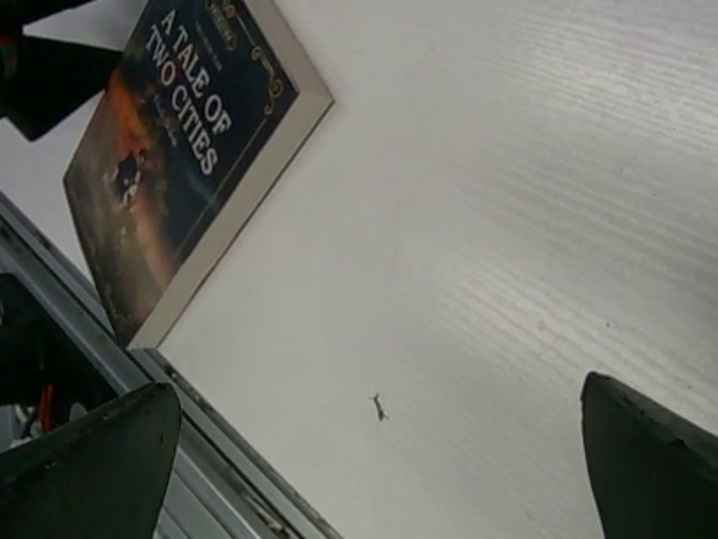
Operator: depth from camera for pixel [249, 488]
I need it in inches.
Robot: Approximately 15.3 inches
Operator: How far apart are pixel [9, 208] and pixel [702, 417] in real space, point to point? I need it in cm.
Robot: Approximately 60.7 centimetres
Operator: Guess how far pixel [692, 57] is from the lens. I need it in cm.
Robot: Approximately 21.9 centimetres
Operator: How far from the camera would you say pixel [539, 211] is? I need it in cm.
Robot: Approximately 25.8 centimetres
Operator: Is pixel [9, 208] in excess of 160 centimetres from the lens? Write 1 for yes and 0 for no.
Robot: 0
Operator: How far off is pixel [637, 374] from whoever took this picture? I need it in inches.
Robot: Approximately 9.1 inches
